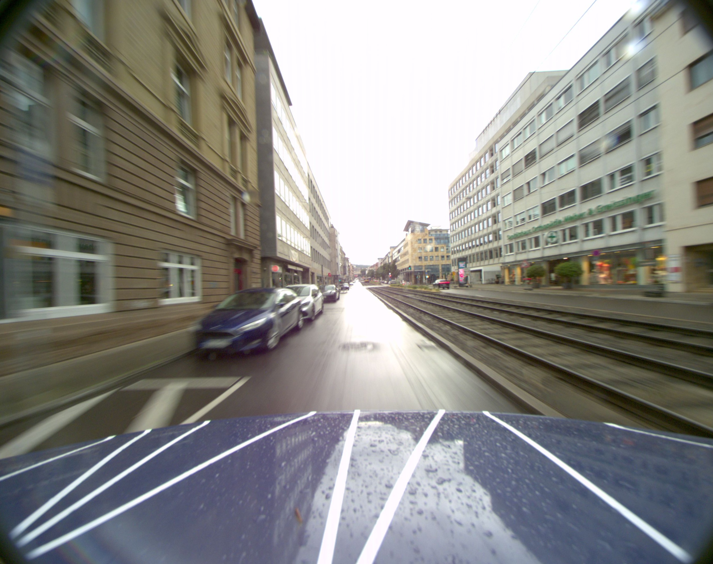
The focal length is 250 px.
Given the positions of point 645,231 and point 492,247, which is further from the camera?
point 492,247

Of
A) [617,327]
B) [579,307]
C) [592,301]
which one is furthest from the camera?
[592,301]

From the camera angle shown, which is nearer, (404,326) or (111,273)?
(111,273)

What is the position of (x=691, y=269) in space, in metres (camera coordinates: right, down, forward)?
(19.00, -0.88, 14.25)

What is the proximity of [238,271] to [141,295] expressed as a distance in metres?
6.25

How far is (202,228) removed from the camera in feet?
32.2

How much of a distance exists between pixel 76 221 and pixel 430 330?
9.46m

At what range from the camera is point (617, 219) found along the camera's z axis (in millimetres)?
19229

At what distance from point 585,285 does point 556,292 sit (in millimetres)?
3417

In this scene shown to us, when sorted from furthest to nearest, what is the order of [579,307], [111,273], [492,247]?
[492,247]
[579,307]
[111,273]

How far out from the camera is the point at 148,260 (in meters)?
7.32

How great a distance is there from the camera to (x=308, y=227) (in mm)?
30378

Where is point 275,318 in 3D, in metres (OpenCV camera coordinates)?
(-2.07, 0.84, 6.30)

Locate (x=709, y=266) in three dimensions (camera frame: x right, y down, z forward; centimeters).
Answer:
(2026, -106, 1442)

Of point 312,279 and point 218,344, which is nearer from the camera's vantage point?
point 218,344

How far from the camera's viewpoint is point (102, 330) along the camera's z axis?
587 centimetres

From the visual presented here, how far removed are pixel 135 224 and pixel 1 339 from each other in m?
3.73

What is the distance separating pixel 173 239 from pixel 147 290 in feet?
6.55

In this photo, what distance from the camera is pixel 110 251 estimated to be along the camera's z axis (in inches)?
244

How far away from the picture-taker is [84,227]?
5626mm

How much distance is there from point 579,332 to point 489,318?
3423 millimetres

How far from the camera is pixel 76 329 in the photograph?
5379mm

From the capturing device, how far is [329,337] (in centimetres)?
780
